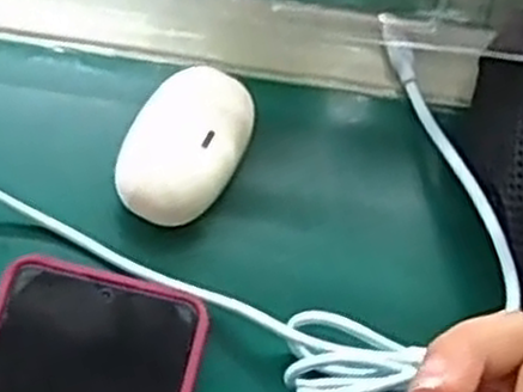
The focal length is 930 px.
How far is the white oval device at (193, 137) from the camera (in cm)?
37.2
